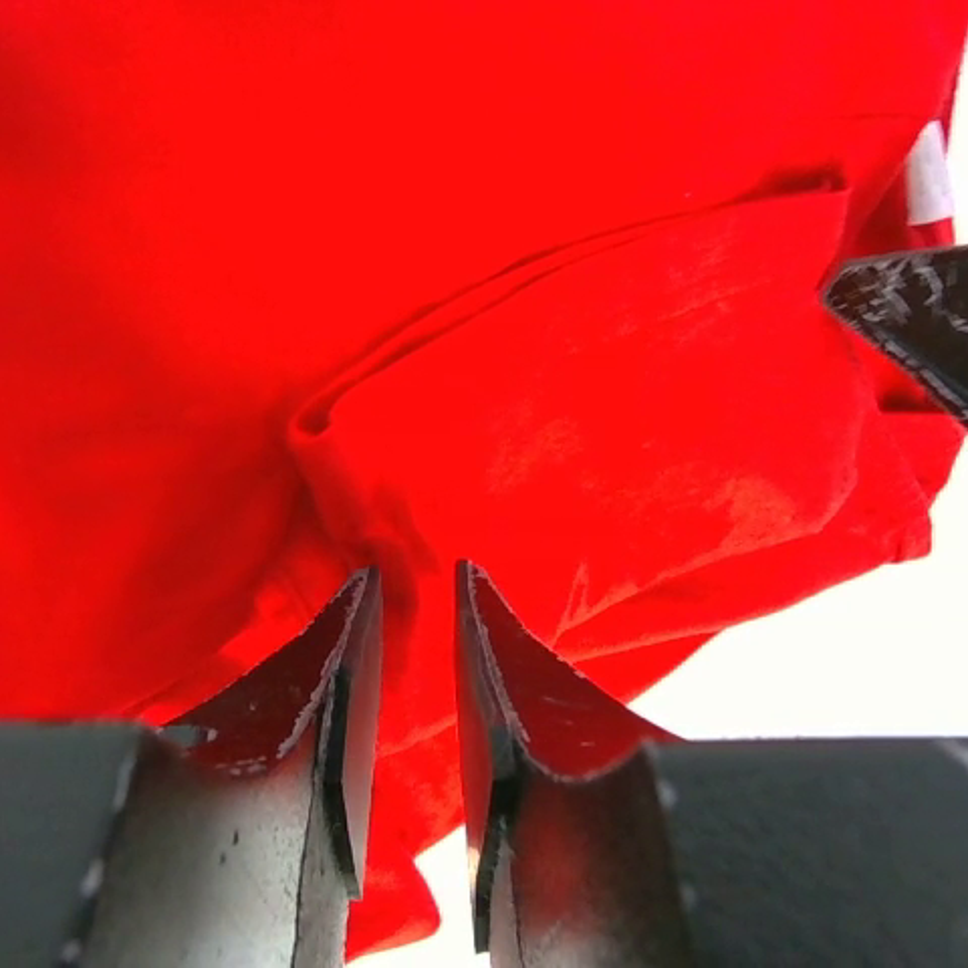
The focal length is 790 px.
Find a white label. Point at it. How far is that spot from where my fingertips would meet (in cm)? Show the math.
Where the fingertips would meet: at (413, 586), depth ≈ 14.9 cm
White label: at (928, 162), depth ≈ 20.6 cm
Ahead = object depth - fingertip depth = 20.6 - 14.9 = 5.7 cm
Right of the fingertips ≈ 13.5 cm
Down from the fingertips ≈ -10.4 cm
Distance = sqrt(ahead^2 + right^2 + down^2) = sqrt(5.7^2 + 13.5^2 + (-10.4)^2) = 18.0 cm
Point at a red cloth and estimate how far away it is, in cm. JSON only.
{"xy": [154, 333], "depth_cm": 12.6}
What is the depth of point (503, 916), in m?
0.067
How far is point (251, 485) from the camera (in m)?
0.145
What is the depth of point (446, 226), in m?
0.145
